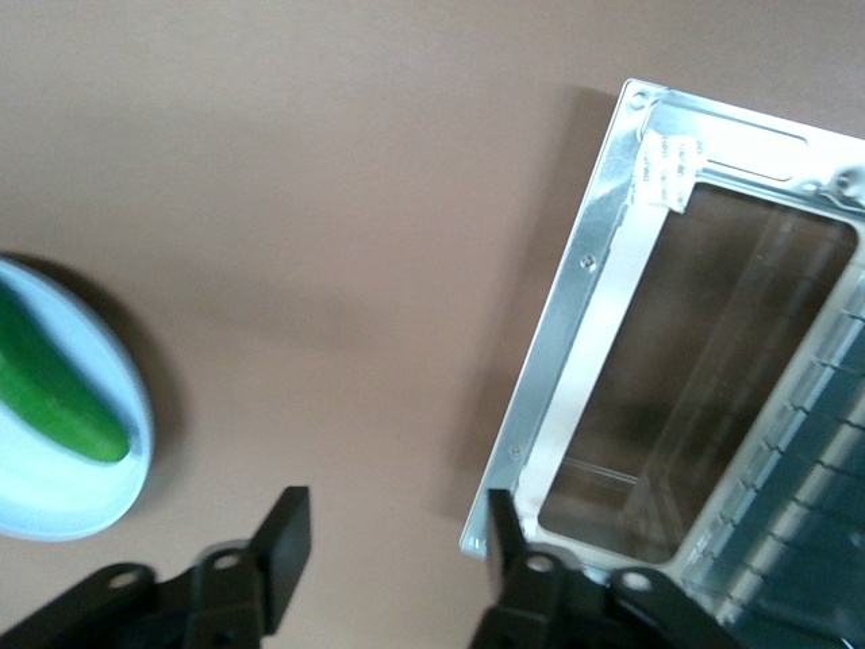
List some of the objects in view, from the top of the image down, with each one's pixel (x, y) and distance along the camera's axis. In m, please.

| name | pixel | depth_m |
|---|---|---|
| green cucumber | [38, 384] | 0.332 |
| light blue plate | [49, 491] | 0.401 |

